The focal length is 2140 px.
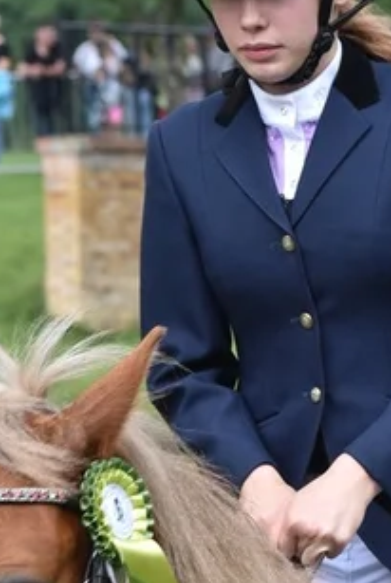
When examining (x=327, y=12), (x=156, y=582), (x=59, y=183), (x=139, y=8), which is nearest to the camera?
(x=156, y=582)

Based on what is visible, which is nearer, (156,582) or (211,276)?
(156,582)

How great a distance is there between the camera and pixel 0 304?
21.9 metres

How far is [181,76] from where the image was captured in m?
24.1

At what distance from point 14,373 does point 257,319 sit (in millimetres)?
625

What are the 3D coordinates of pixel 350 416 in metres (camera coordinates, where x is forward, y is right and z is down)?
(3.81, 0.28, 0.22)

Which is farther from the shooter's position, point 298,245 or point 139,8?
point 139,8

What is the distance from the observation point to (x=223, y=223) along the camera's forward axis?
3861 millimetres

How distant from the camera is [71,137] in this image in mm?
21643

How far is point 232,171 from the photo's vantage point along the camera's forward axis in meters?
3.88

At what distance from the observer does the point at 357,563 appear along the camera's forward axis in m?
3.88

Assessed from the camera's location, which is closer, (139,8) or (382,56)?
(382,56)

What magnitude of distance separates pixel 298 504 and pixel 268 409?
0.38m

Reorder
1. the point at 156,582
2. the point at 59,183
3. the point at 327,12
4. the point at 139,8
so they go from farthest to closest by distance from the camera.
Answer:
the point at 139,8, the point at 59,183, the point at 327,12, the point at 156,582

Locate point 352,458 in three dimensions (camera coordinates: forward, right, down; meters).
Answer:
(3.59, 0.26, 0.28)

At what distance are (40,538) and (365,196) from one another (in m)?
0.98

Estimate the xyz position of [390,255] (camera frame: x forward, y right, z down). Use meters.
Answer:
(3.75, 0.34, -0.06)

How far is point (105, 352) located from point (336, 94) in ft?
2.35

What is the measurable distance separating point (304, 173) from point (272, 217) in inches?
4.0

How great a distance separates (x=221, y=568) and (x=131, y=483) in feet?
0.80

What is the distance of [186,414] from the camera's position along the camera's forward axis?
151 inches

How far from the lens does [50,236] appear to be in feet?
71.5

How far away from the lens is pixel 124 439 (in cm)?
336
